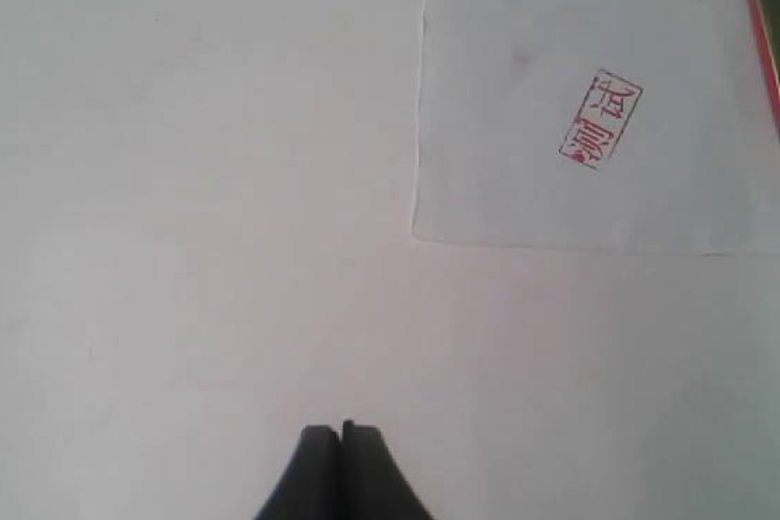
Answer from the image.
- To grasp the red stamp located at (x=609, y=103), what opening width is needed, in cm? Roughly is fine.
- About 2 cm
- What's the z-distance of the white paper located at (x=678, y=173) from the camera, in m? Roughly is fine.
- About 0.28 m
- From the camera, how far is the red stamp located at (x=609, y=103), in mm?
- About 281 mm
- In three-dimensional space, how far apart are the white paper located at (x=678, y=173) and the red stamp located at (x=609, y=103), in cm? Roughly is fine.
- About 4 cm
